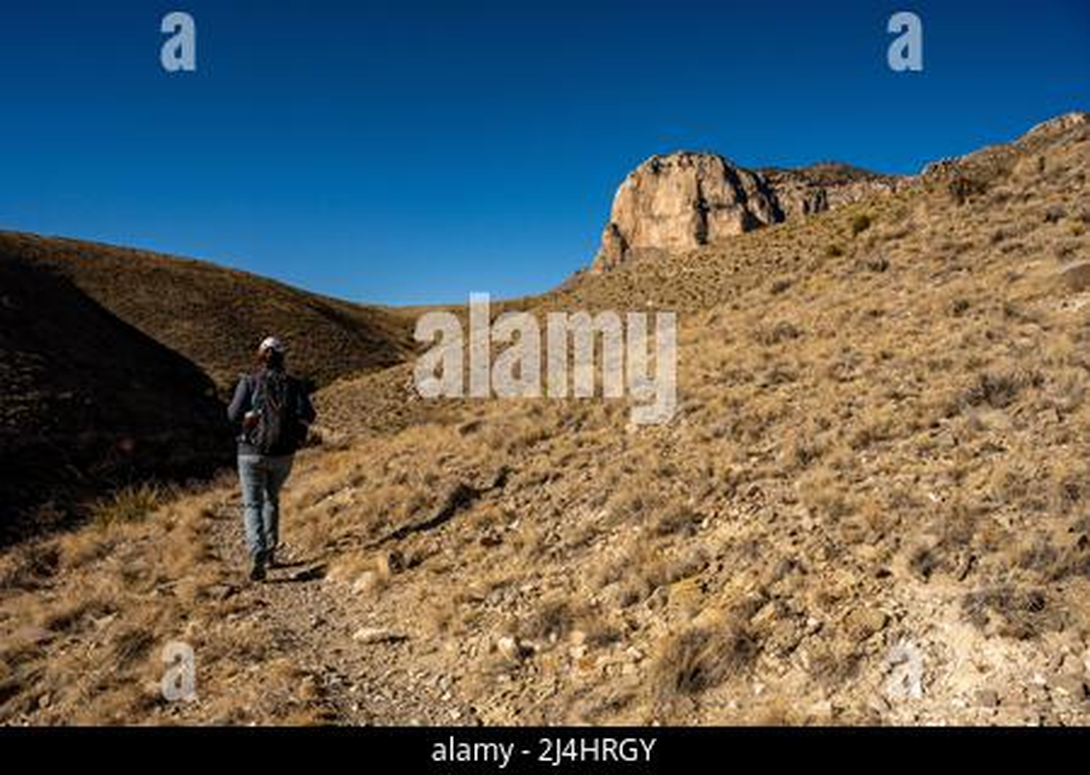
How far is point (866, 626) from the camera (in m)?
5.758
